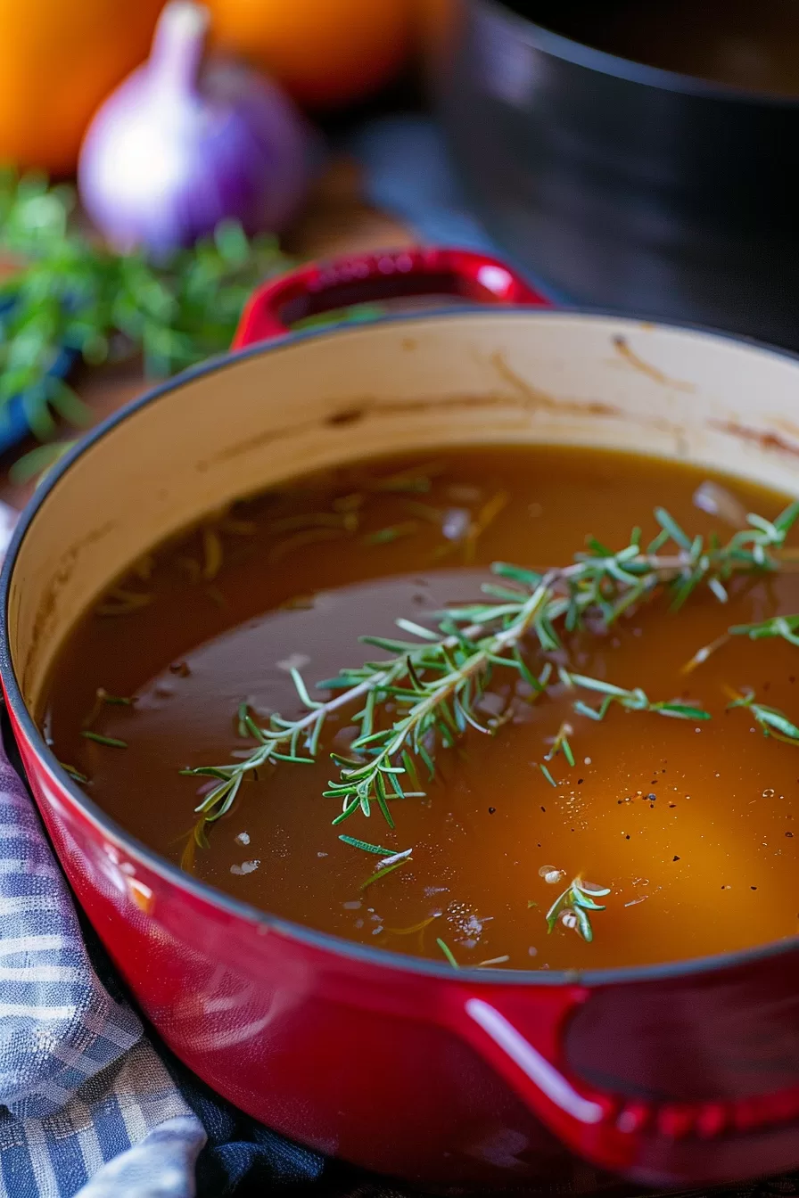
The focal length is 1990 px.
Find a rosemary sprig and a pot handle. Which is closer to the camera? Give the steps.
Rosemary sprig: at (628, 700), depth ~ 53.8 cm
Pot handle: at (379, 288), depth ~ 64.0 cm
Comparison: 53.8 < 64.0
Answer: rosemary sprig
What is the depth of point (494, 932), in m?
0.48
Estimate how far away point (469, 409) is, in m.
0.65
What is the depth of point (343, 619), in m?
0.57
